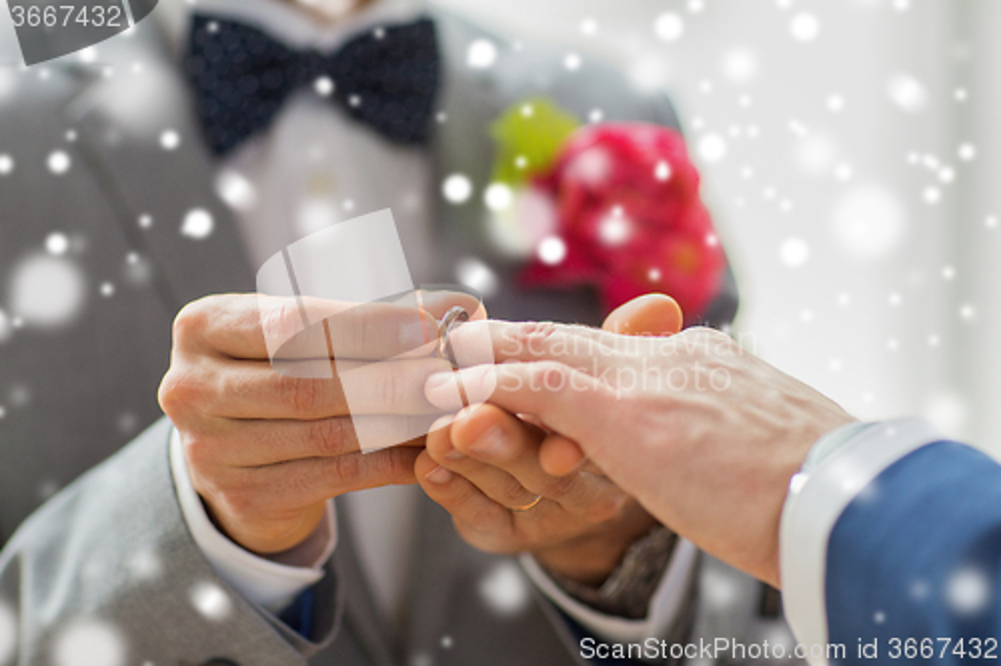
### depth from camera for the shirt cuff at 827,507
A rough figure will do.
25 centimeters from the camera.

